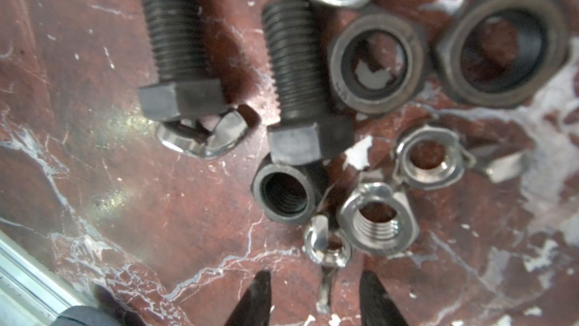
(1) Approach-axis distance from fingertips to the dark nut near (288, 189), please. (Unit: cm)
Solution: 1.1 centimeters more.
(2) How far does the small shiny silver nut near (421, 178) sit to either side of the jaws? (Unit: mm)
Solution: It's 35 millimeters to the right.
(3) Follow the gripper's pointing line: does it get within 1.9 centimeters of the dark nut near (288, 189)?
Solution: No
